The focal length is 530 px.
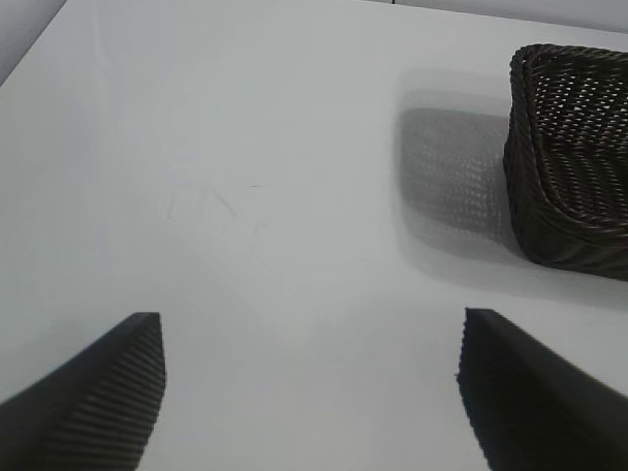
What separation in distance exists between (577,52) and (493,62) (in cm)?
13.9

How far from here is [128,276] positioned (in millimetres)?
389

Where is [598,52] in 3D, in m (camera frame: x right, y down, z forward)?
(0.245, -0.158, 0.459)

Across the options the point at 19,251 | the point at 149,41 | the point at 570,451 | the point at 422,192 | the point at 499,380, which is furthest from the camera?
the point at 149,41

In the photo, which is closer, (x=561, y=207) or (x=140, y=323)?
(x=140, y=323)

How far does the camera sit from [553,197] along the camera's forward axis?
1.202ft

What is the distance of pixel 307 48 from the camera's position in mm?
571

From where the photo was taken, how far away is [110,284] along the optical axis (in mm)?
383

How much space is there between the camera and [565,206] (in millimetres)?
358

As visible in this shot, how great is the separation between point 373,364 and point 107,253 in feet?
0.687

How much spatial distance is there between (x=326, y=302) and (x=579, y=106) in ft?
0.996

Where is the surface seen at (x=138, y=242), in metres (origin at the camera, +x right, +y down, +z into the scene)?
(-0.133, 0.005, 0.408)

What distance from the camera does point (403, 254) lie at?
0.426m

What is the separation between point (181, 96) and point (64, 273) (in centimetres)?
20.9

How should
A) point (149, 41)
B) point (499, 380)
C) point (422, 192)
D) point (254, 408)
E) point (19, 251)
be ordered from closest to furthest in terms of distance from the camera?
point (499, 380), point (254, 408), point (19, 251), point (422, 192), point (149, 41)

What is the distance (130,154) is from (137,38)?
16.5 centimetres

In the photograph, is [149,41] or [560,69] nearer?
[560,69]

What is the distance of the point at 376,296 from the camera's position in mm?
401

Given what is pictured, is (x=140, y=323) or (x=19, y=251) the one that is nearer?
(x=140, y=323)

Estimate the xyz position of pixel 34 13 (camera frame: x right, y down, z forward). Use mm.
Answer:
(-298, -237, 571)

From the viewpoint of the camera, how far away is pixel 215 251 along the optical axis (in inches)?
16.14

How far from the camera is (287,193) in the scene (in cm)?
45.2

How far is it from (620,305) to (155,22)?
0.519 m
